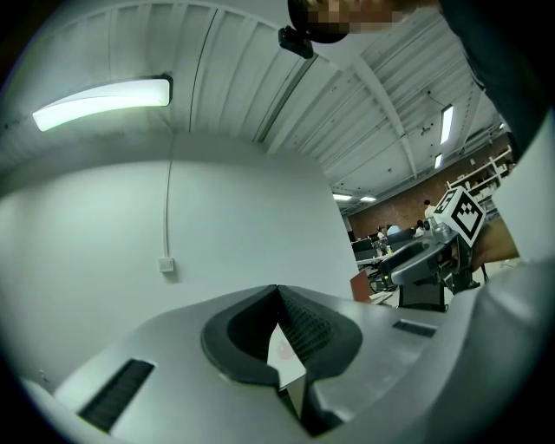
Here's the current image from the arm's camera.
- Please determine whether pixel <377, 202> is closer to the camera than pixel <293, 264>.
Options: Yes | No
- No
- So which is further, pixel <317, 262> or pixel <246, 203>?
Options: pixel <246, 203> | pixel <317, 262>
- pixel <317, 262>
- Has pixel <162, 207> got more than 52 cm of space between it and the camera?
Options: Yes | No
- Yes
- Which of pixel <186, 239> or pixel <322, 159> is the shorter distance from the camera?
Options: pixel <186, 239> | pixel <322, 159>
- pixel <186, 239>
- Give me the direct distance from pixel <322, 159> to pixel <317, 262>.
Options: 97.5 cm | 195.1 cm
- 195.1 cm
